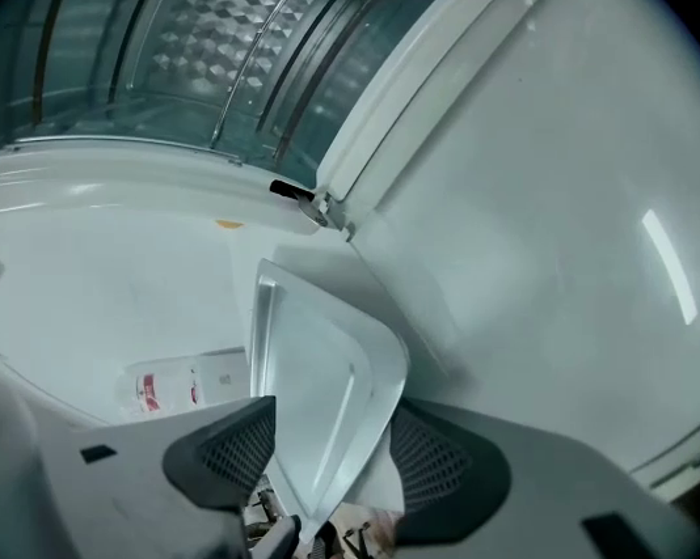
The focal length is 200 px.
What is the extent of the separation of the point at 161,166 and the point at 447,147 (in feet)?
0.427

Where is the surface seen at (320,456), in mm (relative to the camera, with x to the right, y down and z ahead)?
(-22, 153, 131)

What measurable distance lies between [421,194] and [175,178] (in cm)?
11.5

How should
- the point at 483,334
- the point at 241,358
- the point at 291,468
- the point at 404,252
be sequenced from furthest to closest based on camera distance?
the point at 241,358 > the point at 291,468 > the point at 404,252 > the point at 483,334

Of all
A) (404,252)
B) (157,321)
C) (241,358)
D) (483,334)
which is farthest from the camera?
(241,358)

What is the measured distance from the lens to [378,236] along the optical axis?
0.115 metres

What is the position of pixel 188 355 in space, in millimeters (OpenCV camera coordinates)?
(-875, 399, 817)

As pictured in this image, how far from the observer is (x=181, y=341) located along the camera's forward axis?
0.716 meters

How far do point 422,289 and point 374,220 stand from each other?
51mm

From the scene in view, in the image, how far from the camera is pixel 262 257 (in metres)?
0.269

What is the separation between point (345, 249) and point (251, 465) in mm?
134

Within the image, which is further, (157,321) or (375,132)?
(157,321)

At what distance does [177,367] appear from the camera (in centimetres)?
75.9

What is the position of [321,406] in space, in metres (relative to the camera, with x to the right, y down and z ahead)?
(-0.019, 0.092, 0.125)

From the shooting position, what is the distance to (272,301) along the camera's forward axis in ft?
0.681

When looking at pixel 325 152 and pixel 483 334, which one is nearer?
pixel 483 334

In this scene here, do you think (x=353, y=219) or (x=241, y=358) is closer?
(x=353, y=219)

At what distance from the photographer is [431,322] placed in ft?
0.293

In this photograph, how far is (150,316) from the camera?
0.526 metres

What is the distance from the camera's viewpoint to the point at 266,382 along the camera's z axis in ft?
0.724

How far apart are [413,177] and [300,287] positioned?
0.293ft

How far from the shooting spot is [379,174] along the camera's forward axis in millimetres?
92

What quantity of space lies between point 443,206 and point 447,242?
0.018 metres
